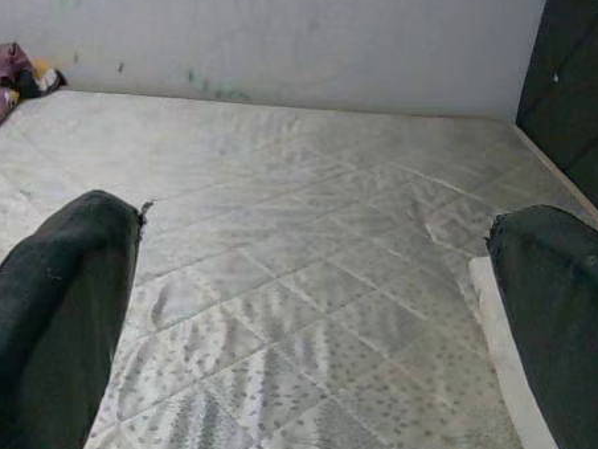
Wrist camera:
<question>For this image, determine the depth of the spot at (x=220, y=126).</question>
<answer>122.7 centimetres.</answer>
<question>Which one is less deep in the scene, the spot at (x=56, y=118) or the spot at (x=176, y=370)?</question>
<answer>The spot at (x=176, y=370).</answer>
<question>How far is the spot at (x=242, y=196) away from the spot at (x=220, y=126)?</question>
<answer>33.7 centimetres.</answer>
